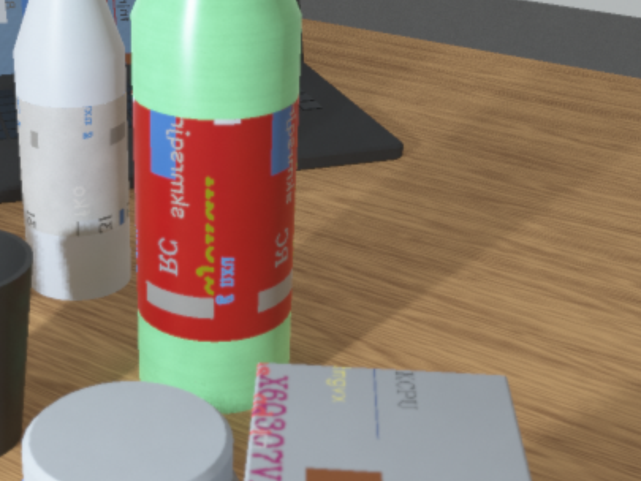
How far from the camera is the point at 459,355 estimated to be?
64.0 cm

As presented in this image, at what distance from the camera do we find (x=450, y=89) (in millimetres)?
1038

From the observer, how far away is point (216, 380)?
1.869ft

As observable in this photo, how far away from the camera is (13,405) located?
532mm

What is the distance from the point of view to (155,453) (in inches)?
12.67

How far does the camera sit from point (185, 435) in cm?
33.0

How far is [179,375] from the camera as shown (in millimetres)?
572
